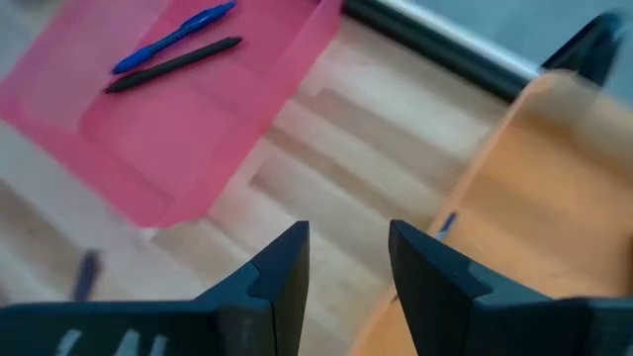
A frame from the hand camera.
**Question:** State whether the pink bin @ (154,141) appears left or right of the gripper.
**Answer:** left

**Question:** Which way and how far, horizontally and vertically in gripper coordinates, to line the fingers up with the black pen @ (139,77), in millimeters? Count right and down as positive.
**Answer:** (-187, -39)

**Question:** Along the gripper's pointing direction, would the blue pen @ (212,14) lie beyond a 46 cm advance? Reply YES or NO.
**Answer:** NO

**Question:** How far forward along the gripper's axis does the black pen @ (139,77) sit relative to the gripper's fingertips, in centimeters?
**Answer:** 22.7

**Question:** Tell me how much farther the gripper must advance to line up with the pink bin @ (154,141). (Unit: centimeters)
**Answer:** 20.0

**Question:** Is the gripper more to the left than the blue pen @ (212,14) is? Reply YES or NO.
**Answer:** NO

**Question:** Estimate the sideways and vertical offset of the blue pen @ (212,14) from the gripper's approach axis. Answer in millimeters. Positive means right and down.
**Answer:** (-118, -96)

